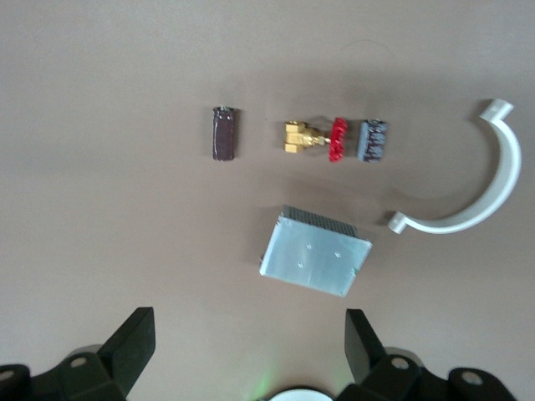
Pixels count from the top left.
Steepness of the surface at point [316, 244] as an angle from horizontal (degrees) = 1
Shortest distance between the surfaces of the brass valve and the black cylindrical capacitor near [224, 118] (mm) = 60
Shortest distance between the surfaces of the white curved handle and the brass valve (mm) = 139
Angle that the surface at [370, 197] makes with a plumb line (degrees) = 90
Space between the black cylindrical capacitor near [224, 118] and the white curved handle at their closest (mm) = 227
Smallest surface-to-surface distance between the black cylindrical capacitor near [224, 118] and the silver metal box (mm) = 93
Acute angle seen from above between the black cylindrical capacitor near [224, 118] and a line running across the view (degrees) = 88
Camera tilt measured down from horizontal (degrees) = 65
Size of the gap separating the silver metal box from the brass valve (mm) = 79
